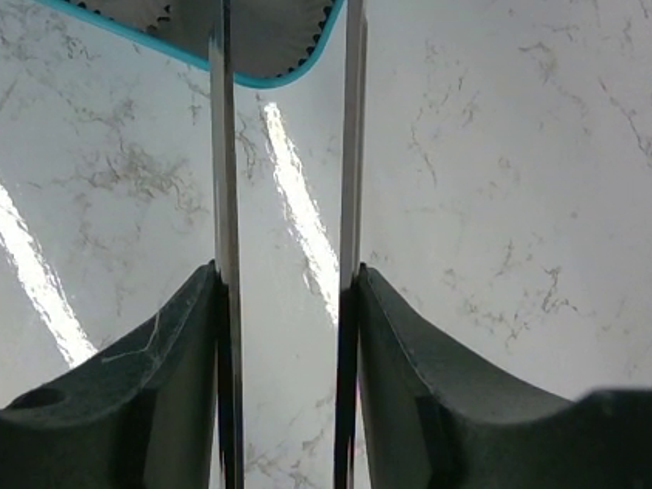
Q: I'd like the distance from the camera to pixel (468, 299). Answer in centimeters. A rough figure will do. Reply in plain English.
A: The z-distance from the camera to pixel (468, 299) is 30 cm.
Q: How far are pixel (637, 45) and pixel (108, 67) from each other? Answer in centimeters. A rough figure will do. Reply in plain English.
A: Pixel (637, 45) and pixel (108, 67) are 23 cm apart.
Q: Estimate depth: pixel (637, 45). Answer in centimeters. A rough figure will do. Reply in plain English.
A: Pixel (637, 45) lies at roughly 27 cm from the camera.
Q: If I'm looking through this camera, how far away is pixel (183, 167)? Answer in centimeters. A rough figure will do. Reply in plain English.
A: Pixel (183, 167) lies at roughly 25 cm from the camera.
